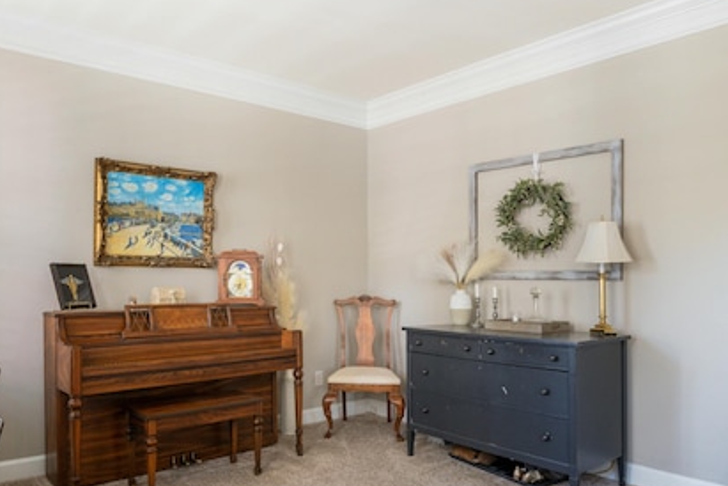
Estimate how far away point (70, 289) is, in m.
3.484
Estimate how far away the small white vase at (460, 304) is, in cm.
406.6
